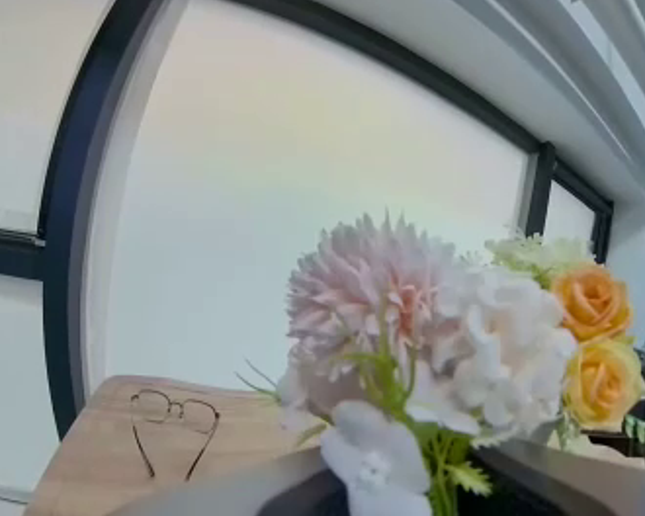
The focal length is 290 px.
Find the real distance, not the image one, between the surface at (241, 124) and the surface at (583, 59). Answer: 50.5 in
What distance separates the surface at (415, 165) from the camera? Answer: 40.2 in
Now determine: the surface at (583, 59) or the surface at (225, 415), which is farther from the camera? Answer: The surface at (583, 59)
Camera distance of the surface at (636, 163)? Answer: 40.4 in
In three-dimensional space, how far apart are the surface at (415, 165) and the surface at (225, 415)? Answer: 37.6 in
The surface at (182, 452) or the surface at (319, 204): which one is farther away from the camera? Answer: The surface at (319, 204)
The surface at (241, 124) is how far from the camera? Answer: 33.9 in
